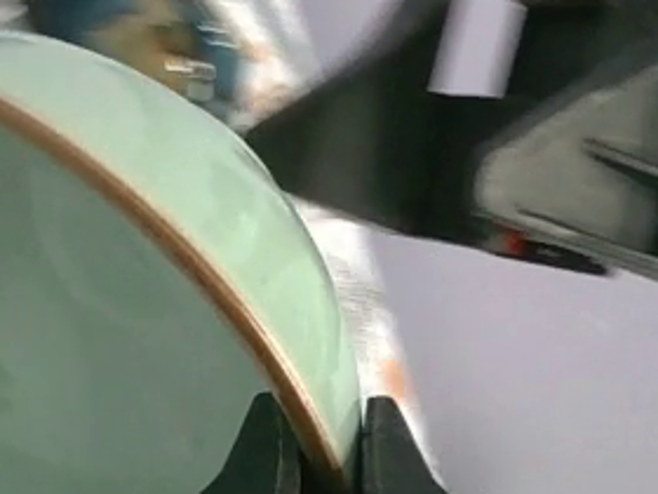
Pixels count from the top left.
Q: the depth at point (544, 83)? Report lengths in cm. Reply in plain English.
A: From the lens, point (544, 83) is about 33.0 cm away.
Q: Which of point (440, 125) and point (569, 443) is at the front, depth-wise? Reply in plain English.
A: For point (440, 125) versus point (569, 443), closer to the camera is point (440, 125).
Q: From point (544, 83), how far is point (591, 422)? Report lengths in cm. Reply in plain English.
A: The segment joining point (544, 83) and point (591, 422) has a length of 58.2 cm.
